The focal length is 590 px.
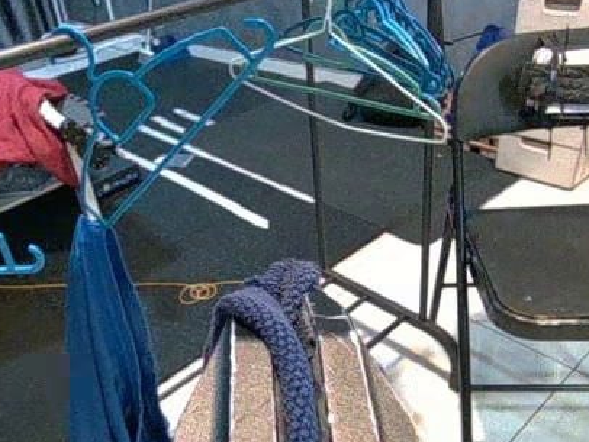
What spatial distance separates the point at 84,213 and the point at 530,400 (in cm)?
106.2

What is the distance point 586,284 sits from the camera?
1.084 meters

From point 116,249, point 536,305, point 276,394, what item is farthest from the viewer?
point 536,305

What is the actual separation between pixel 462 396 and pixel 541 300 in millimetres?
254

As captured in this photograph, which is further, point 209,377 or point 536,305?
point 536,305

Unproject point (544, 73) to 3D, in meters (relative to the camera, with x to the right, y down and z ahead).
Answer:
(0.446, -0.265, 1.115)

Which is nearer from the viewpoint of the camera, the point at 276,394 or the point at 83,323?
the point at 276,394

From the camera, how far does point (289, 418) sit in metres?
0.076

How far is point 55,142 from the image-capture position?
1.606 m

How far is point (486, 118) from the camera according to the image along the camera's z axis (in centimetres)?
121.3

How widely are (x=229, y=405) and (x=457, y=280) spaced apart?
116.0 centimetres

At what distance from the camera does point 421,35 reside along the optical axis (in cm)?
89.9

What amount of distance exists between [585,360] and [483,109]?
66.0 centimetres

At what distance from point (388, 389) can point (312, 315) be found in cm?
1.7

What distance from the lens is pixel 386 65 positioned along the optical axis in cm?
84.8

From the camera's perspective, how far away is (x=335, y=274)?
148.6 cm

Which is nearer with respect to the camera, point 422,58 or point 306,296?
point 306,296

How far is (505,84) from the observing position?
1.198m

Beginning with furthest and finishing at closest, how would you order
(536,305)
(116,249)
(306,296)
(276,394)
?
1. (536,305)
2. (116,249)
3. (306,296)
4. (276,394)

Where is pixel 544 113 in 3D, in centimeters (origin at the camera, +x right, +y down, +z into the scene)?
(46.5, -20.0, 115.9)

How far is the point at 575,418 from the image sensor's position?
50.59 inches

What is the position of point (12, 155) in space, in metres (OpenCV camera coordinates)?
(-0.763, -0.177, 1.540)

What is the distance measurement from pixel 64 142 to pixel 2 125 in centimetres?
17.6
